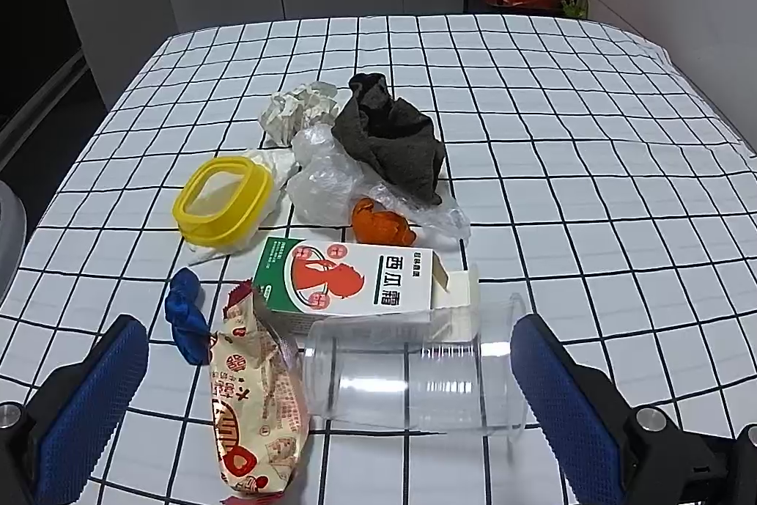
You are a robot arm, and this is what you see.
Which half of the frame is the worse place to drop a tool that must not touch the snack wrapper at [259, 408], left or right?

left

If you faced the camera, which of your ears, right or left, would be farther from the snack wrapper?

left

